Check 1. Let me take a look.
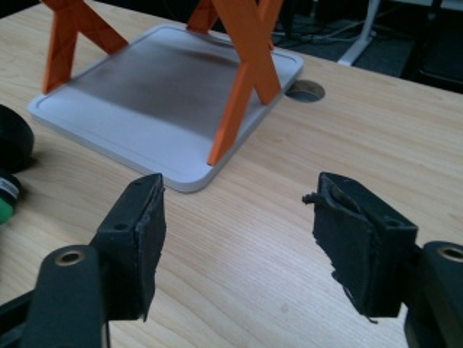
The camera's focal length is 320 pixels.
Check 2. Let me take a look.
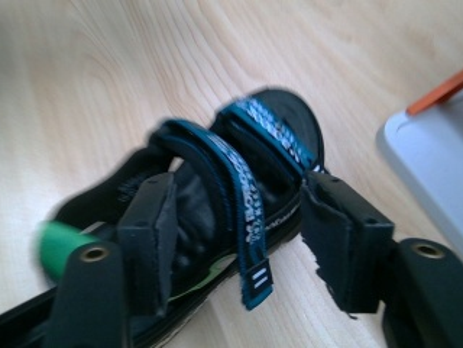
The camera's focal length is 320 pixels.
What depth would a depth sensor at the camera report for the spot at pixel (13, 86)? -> The spot at pixel (13, 86) sits about 23 cm away.
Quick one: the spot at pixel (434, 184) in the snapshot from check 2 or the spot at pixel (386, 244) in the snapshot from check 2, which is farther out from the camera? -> I think the spot at pixel (434, 184) in the snapshot from check 2.
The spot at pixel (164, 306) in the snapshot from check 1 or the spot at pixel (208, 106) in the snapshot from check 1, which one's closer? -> the spot at pixel (164, 306) in the snapshot from check 1
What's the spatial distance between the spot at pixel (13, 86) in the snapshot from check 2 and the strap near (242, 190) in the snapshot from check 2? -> I get 21 cm.
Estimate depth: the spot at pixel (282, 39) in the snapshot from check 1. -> Looks like 197 cm.
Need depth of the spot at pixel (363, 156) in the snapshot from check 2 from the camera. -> The spot at pixel (363, 156) in the snapshot from check 2 sits about 24 cm away.
